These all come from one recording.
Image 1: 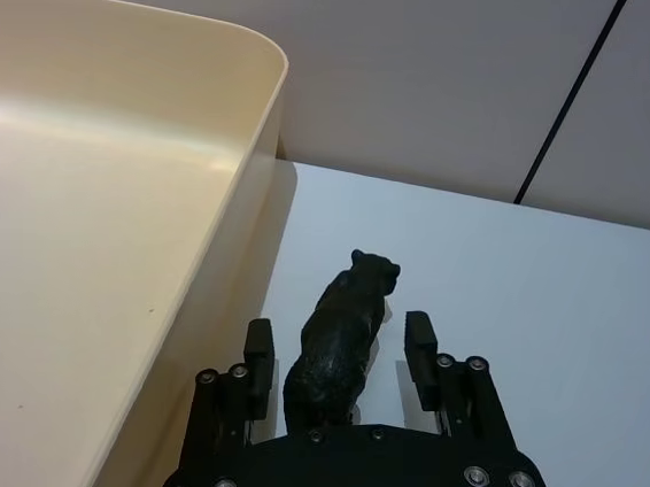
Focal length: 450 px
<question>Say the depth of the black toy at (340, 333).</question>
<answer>Around 15.6 centimeters</answer>
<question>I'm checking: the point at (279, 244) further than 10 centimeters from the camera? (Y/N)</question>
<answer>Y</answer>
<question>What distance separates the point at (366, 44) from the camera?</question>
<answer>Around 25.6 centimeters</answer>
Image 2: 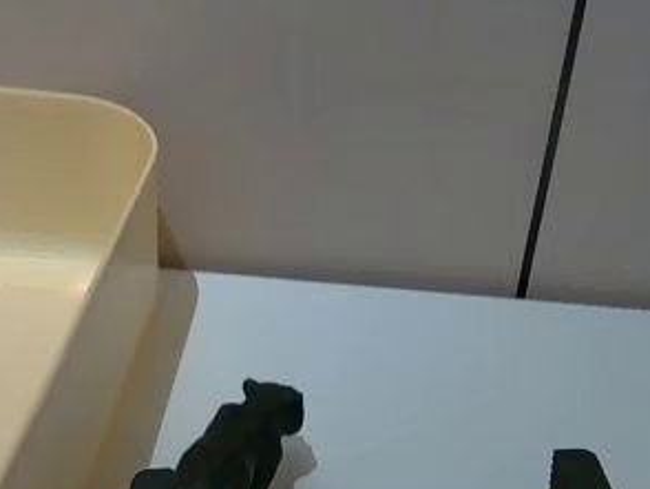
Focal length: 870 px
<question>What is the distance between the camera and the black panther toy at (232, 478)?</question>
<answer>Around 25.2 centimeters</answer>
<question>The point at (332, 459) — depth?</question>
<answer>Around 31.9 centimeters</answer>
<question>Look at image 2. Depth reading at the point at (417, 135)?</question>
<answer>Around 37.7 centimeters</answer>
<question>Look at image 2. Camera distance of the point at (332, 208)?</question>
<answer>Around 40.2 centimeters</answer>
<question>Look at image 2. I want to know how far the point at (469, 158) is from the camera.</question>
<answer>Around 38.1 centimeters</answer>
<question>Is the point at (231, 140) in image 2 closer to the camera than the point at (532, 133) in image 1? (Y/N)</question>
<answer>N</answer>
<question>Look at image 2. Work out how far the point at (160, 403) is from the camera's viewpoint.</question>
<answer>Around 33.6 centimeters</answer>
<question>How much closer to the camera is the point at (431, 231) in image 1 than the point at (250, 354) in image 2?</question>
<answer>9.3 centimeters</answer>
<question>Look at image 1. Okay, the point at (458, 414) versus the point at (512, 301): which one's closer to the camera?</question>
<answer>The point at (458, 414)</answer>
